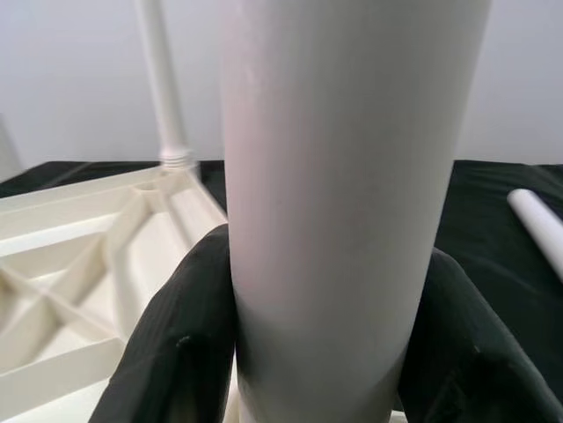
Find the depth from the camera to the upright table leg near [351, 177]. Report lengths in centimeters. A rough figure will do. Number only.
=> 5
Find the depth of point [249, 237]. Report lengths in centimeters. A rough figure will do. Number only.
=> 6
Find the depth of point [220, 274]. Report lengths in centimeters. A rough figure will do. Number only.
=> 7
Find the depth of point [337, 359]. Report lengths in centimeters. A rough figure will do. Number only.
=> 6
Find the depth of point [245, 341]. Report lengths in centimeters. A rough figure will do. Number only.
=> 7
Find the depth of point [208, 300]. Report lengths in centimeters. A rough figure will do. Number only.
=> 6
